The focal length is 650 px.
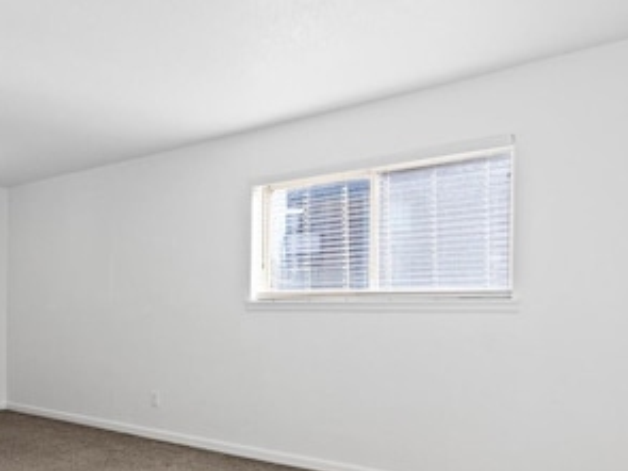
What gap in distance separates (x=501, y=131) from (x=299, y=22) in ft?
4.47

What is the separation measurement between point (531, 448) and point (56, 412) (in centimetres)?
449

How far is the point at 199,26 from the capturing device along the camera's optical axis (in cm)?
319

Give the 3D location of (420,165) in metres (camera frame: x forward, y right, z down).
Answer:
(4.23, 0.63, -0.41)

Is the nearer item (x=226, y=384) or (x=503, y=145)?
(x=503, y=145)

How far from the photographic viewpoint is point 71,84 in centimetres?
386

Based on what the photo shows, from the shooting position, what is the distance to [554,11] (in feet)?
10.6

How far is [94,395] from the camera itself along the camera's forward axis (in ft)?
18.8

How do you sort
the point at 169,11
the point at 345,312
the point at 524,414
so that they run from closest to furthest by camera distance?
the point at 169,11 < the point at 524,414 < the point at 345,312

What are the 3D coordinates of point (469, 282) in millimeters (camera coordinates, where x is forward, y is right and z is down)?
(3989, 889, 291)

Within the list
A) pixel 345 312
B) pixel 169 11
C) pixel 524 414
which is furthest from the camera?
pixel 345 312

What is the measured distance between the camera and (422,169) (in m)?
4.26

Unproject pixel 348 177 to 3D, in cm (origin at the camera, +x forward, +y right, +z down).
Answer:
(456, 21, -37)

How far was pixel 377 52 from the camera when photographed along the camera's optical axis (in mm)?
3568

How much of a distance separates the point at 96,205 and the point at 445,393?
369 cm

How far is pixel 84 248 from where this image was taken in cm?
601

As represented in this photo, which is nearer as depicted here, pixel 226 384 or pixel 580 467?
pixel 580 467

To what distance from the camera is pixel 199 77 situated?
384 cm

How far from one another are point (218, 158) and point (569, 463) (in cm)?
321

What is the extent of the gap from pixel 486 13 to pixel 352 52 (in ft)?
2.21

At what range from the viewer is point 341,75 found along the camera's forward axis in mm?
3889

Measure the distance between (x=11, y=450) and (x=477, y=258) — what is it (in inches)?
143

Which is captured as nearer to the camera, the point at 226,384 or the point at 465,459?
the point at 465,459
